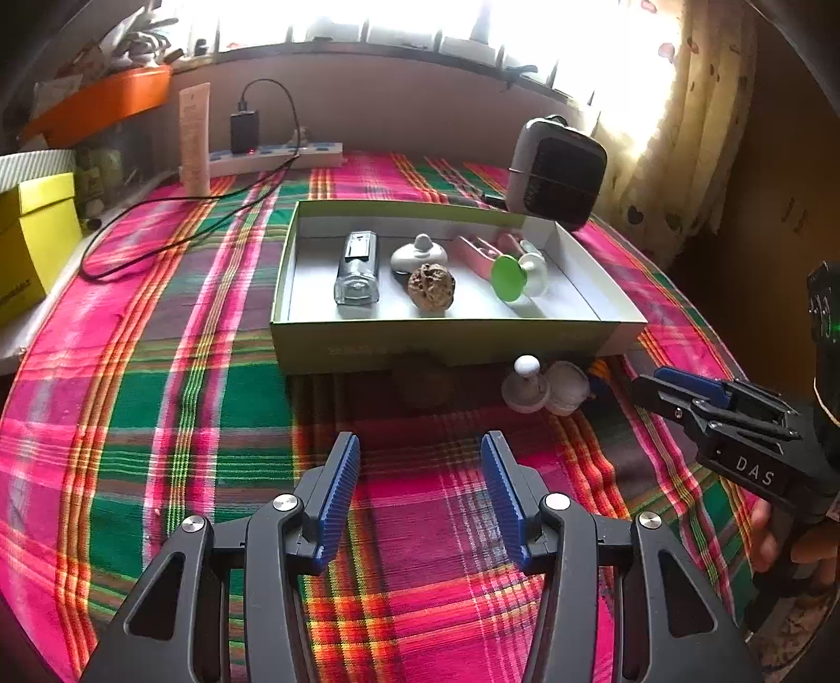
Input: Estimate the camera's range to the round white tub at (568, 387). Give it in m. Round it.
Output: Maybe 0.16 m.
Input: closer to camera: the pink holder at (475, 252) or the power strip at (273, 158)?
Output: The pink holder is closer.
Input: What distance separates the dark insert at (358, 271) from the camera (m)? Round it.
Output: The dark insert at (358, 271) sits about 0.19 m away.
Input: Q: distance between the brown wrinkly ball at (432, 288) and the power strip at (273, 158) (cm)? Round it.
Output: 36 cm or so.
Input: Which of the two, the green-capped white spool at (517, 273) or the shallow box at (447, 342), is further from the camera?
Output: The green-capped white spool is more distant.
